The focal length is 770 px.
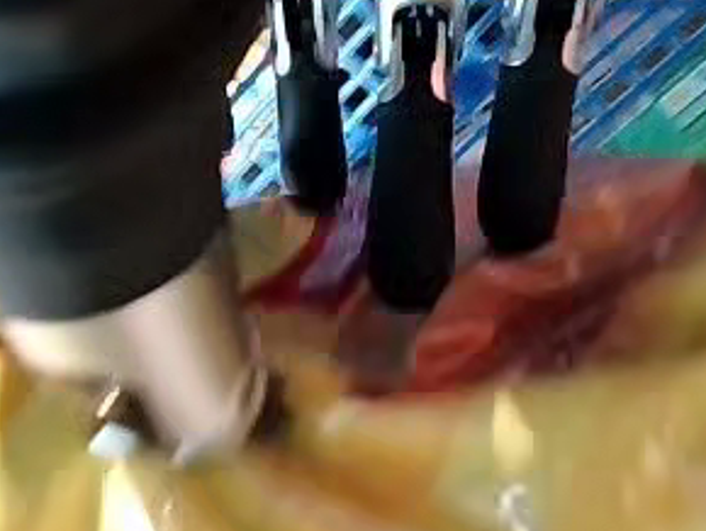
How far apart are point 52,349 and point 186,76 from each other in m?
0.043

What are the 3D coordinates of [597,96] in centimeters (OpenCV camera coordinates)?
(10.4, -7.2, 33.3)

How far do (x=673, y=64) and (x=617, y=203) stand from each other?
0.700ft

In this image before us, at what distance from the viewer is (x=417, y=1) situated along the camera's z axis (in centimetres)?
13.6

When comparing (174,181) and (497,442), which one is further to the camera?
(497,442)

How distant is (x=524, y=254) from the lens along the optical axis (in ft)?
0.458

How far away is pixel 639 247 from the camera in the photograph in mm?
135

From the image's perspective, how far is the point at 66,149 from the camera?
0.070m

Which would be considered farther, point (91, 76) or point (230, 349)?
point (230, 349)

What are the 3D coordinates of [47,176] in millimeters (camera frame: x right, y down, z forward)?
(-29, -9, 72)

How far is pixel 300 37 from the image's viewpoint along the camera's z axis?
14.2 centimetres

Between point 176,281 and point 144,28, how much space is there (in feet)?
0.115

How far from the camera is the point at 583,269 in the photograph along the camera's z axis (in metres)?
0.135

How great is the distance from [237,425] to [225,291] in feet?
0.075

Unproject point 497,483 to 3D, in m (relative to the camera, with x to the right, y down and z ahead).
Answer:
(0.021, 0.032, 0.118)

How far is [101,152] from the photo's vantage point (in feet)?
0.237

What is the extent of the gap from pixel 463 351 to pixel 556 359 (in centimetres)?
1.4

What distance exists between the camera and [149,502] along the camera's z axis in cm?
10.8

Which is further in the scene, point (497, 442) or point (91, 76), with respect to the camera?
point (497, 442)

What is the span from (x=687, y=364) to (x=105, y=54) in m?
0.095

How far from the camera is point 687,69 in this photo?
1.057 feet
